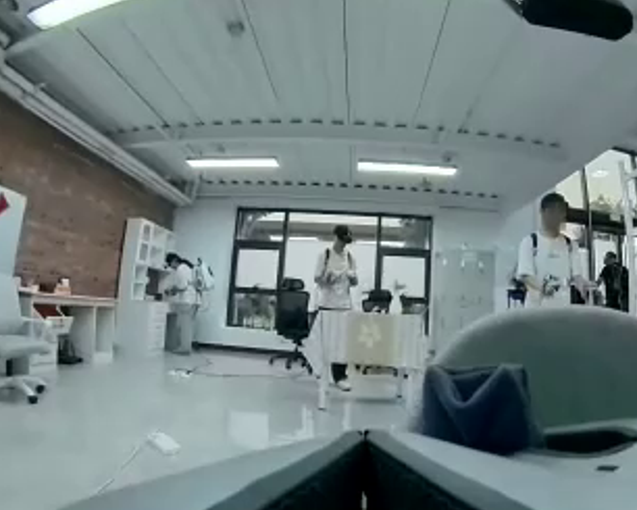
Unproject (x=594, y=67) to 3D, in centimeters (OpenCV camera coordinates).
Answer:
(226.7, -165.9, 186.0)

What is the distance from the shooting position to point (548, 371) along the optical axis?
19.8cm

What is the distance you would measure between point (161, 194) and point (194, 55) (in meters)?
3.143

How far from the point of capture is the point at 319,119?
3477mm

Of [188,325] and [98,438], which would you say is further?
[188,325]

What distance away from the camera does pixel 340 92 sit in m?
2.968

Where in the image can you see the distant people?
(340, 290)

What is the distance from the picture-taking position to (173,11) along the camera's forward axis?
2.050 metres

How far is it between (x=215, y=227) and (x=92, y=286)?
7.095ft

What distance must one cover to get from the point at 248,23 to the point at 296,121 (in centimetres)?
142.7

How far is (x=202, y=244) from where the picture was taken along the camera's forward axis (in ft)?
17.370

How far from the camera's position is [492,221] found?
494.0 centimetres

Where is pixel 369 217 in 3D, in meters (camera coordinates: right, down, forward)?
(0.853, -0.640, 5.232)

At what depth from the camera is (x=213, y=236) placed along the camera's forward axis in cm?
530.7

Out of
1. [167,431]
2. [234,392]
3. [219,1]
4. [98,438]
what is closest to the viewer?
[98,438]

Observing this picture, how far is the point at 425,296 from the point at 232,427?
12.904ft

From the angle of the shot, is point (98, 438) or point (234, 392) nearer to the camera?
point (98, 438)

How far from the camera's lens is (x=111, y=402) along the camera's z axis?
2.011 m
